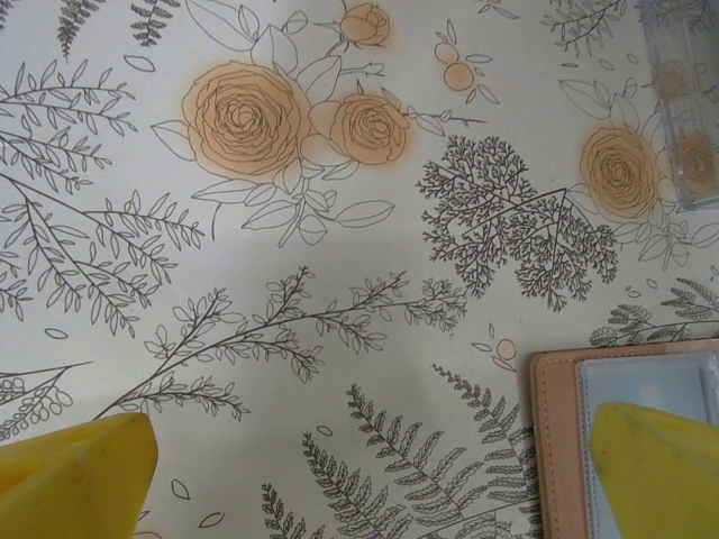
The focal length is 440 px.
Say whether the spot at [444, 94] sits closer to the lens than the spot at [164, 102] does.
no
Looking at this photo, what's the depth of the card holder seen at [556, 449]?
0.147 m
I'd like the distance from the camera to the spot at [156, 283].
0.127 m
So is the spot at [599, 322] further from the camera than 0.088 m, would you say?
yes
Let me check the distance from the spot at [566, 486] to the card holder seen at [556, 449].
0.014 m
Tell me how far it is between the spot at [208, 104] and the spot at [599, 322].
0.159 m
